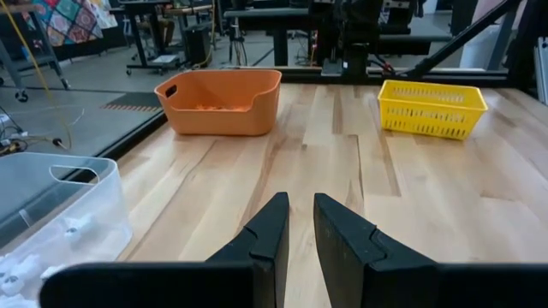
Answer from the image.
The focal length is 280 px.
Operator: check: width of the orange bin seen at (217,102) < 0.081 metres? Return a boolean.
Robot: false
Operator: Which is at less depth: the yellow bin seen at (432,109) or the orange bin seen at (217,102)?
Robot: the yellow bin
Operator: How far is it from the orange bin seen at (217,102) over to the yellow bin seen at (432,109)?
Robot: 39.0 centimetres
